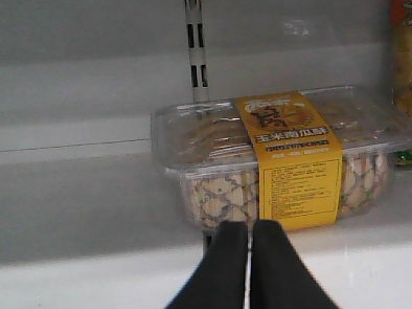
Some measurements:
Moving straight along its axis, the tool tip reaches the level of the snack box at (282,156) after 12 inches.
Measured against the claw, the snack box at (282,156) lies right.
